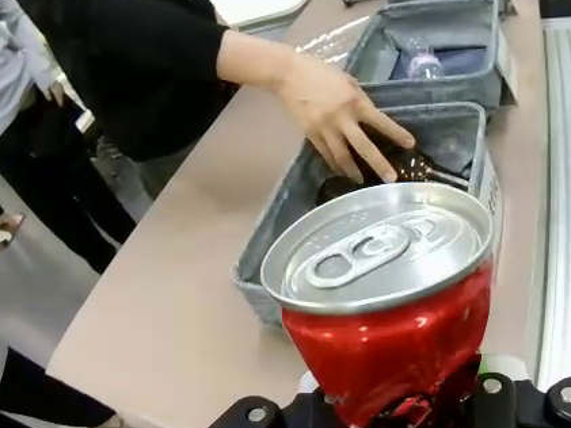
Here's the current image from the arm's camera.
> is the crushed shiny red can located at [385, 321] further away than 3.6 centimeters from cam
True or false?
True.
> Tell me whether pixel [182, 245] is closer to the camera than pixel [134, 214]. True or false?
True.
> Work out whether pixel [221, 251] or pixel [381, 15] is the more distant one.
pixel [381, 15]
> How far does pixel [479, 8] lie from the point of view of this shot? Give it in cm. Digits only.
74.2
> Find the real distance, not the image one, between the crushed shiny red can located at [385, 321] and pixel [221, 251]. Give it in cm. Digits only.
58.2
